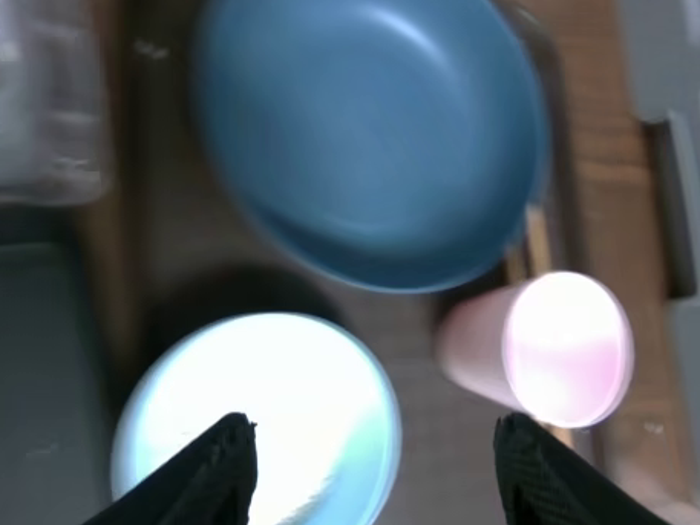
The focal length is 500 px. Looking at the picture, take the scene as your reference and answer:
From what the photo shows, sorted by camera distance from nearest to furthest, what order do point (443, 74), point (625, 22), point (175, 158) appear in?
point (175, 158) < point (443, 74) < point (625, 22)

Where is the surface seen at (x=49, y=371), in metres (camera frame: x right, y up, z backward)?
(-0.141, -0.051, -0.238)

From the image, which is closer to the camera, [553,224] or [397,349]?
[397,349]

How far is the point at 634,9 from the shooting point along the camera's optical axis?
398 mm

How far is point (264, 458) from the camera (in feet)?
0.855

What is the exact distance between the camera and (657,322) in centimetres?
38.4

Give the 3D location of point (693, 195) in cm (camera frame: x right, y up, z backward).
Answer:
(26.2, 5.2, -36.5)

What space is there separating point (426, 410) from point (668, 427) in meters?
0.218

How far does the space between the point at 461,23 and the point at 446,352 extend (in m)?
0.204

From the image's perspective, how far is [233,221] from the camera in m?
0.277

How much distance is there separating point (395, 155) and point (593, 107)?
0.622ft

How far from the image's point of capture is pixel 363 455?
0.257 metres

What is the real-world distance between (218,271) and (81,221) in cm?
7.0

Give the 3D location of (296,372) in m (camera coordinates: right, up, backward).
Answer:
(-0.028, -0.059, -0.267)

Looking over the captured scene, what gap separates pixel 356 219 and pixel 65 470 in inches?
7.67

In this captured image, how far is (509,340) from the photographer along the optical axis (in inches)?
9.16

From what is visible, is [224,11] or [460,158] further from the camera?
[460,158]

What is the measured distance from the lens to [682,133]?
369mm

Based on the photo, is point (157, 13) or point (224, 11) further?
point (157, 13)

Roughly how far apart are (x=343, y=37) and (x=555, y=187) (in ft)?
0.601

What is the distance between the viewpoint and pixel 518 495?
72 mm

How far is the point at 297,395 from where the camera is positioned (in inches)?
10.61

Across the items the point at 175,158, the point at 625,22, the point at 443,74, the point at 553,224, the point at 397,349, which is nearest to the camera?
the point at 175,158
